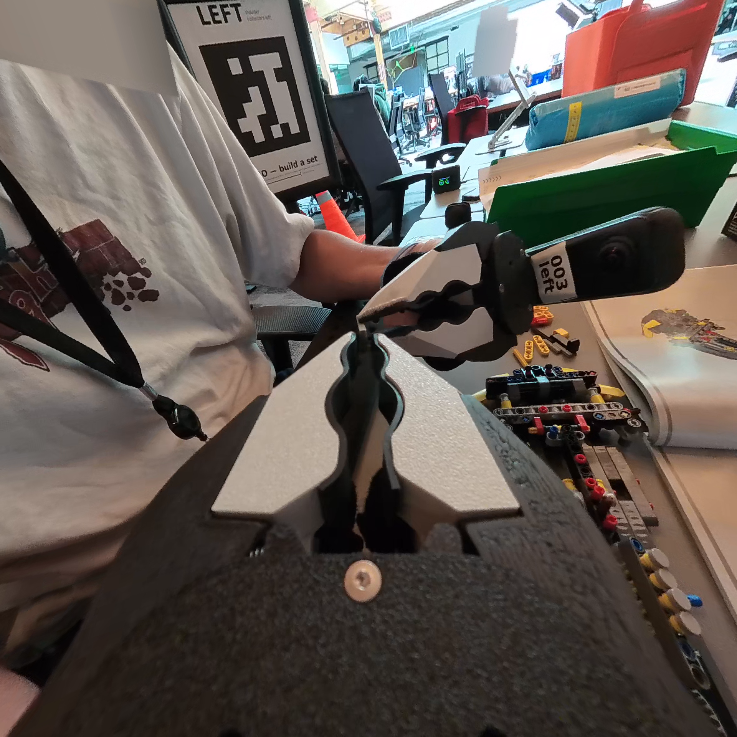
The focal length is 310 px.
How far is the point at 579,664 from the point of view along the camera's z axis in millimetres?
41

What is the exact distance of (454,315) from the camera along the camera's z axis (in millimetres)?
202

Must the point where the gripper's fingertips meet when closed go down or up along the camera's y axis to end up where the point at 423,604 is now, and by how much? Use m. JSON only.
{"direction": "down", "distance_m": 0.051}

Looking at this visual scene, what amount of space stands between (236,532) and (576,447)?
0.22m

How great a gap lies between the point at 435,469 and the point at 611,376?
0.962 feet

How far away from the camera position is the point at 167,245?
304 millimetres

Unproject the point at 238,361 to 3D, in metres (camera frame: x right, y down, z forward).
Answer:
(-0.168, -0.009, 0.400)

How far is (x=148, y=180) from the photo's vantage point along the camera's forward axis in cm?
28.7

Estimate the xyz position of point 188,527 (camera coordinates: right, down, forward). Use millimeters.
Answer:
(-35, 31, 61)

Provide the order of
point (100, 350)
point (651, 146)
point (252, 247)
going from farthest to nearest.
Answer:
point (651, 146), point (252, 247), point (100, 350)

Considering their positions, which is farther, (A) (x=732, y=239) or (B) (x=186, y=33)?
(B) (x=186, y=33)

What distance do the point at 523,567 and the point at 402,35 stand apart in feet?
22.29

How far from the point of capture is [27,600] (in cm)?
24.9

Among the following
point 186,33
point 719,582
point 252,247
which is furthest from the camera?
point 186,33

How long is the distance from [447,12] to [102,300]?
6.51 metres

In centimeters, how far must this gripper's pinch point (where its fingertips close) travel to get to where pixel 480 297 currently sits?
11.0

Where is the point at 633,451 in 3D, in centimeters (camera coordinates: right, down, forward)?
(19.3, 6.0, 22.5)

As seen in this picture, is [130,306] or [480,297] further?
[130,306]

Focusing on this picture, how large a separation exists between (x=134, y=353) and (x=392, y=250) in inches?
11.91

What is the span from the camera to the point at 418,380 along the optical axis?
0.333ft

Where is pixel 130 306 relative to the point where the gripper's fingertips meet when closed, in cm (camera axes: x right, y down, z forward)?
(-21.4, -4.0, 12.7)

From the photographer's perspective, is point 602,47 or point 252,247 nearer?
point 252,247

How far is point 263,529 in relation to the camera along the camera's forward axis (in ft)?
0.20

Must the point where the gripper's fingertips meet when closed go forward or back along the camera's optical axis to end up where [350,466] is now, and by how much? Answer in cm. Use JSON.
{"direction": "forward", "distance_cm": 10.9}

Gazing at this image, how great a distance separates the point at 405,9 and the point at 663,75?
5587 millimetres

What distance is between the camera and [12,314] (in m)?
0.20

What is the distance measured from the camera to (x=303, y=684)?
0.04 meters
